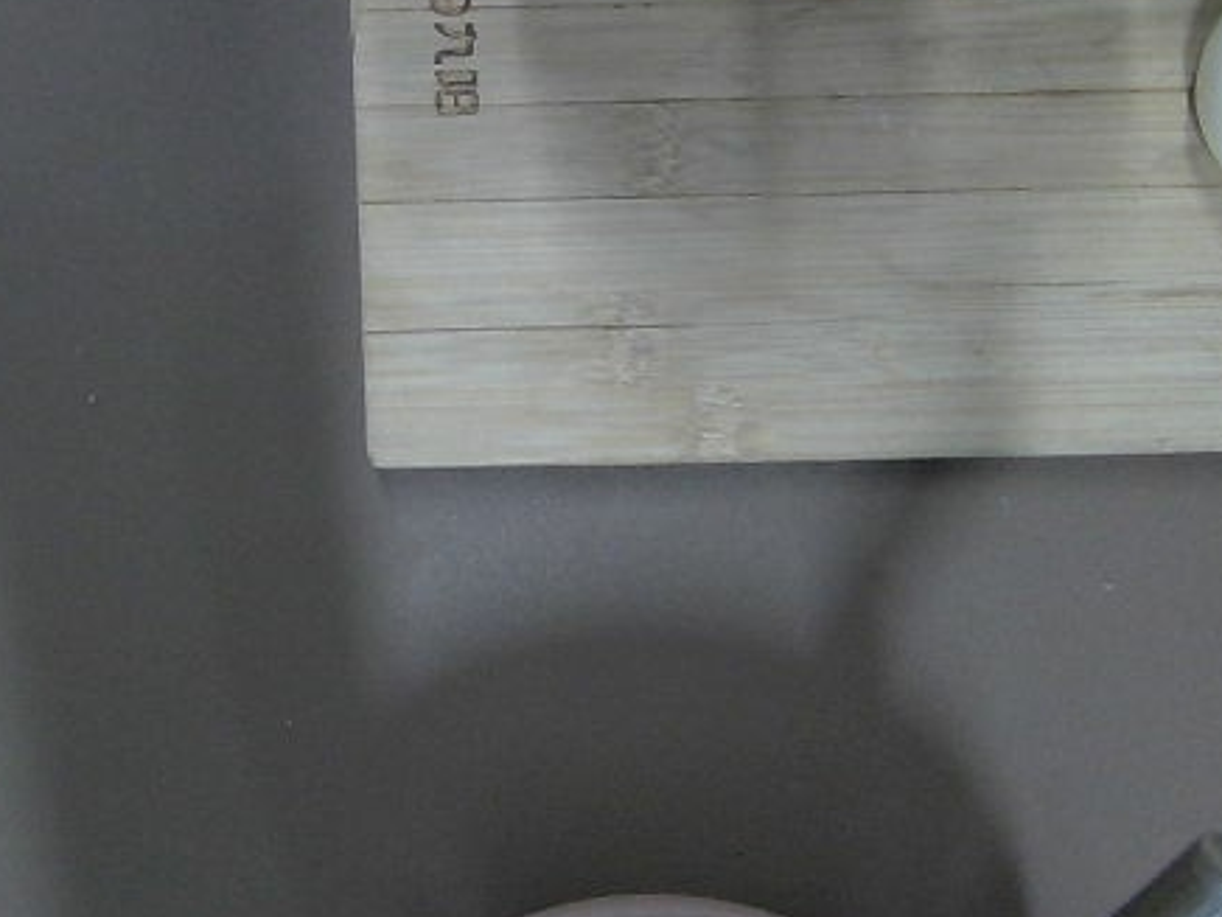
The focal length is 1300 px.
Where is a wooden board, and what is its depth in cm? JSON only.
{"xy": [735, 217], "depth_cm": 31.0}
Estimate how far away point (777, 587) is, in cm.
32.5
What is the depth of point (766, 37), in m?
0.305
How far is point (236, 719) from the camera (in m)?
0.332
